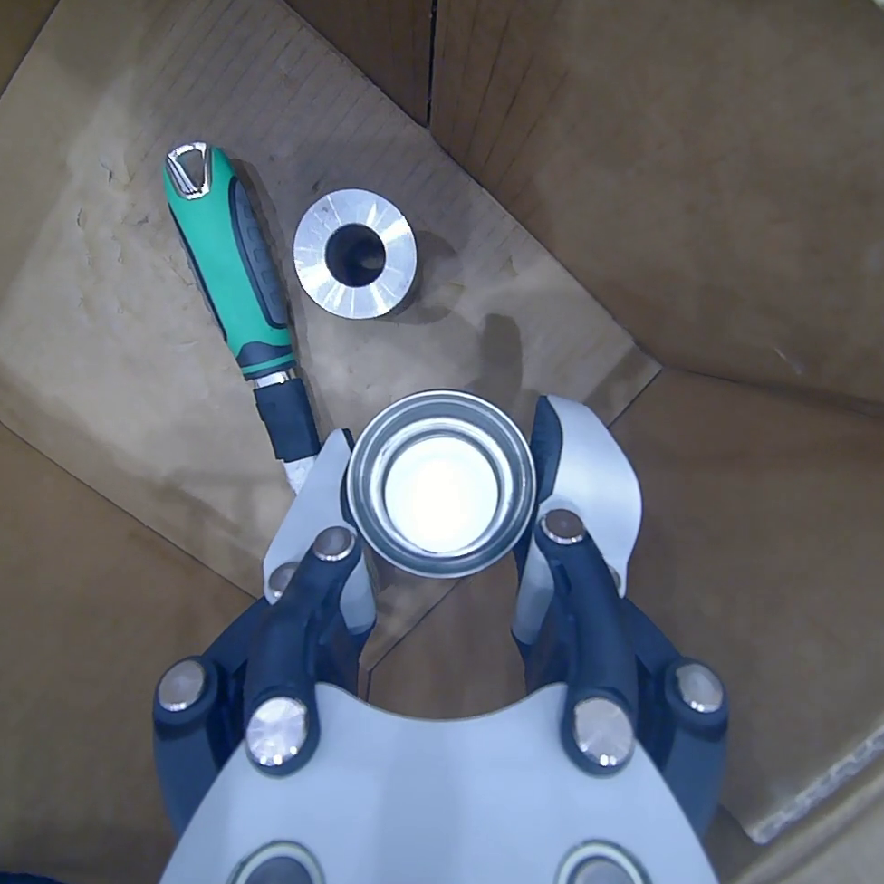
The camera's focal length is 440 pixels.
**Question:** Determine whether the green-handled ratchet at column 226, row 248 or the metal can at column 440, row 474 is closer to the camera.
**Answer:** I'd say the metal can.

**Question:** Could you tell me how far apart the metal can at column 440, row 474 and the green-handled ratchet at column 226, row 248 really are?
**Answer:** roughly 12.7 centimeters

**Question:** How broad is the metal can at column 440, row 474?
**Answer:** Looks like 3.9 centimeters.

